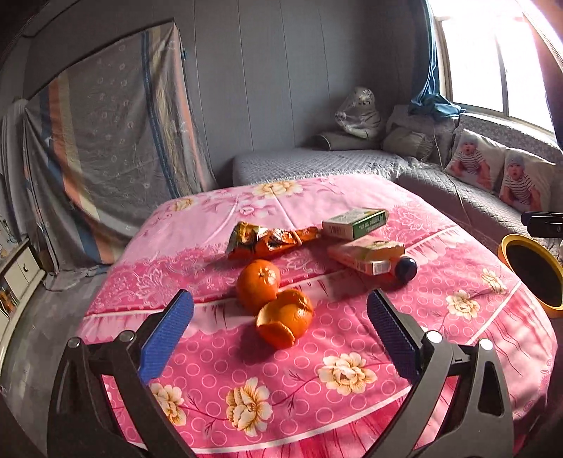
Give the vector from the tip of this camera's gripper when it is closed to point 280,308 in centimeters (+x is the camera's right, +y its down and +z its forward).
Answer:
(-0.1, 4.4, 7.5)

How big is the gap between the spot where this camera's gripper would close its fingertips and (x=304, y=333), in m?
0.10

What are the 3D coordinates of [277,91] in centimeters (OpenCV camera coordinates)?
(-3.5, -122.1, 165.2)

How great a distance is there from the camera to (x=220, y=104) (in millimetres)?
1575

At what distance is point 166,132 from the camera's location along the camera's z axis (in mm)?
1122

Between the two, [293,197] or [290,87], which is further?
[290,87]

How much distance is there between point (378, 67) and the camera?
1694 millimetres

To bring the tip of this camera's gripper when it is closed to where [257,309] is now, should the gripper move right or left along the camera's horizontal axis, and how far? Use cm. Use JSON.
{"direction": "left", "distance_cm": 2.7}

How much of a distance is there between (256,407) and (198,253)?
0.26 m

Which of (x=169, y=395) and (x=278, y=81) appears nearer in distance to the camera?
(x=169, y=395)

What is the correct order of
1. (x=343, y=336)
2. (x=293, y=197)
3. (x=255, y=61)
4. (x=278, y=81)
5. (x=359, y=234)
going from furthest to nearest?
1. (x=278, y=81)
2. (x=255, y=61)
3. (x=293, y=197)
4. (x=359, y=234)
5. (x=343, y=336)

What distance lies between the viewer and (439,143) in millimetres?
1265

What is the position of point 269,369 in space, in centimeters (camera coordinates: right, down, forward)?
(-1.2, 12.7, 16.7)

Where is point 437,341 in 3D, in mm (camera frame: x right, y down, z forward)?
(60, 43, 58)

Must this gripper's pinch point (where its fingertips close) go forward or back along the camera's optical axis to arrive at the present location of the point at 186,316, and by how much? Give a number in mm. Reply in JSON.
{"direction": "back", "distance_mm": 32}

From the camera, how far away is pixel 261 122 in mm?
1748

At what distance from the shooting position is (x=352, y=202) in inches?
18.13

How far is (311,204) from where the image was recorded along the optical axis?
1.562ft

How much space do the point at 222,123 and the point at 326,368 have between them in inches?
74.66

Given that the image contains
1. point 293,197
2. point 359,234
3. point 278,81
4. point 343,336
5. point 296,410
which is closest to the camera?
point 296,410

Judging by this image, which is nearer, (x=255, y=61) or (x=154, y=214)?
(x=154, y=214)

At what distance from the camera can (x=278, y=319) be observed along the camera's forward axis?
0.19m

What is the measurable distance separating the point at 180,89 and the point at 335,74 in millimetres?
1468

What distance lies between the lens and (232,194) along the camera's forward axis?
559 mm

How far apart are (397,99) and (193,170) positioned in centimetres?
224.9

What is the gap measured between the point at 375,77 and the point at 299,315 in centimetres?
251.8

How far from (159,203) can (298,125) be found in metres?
1.38
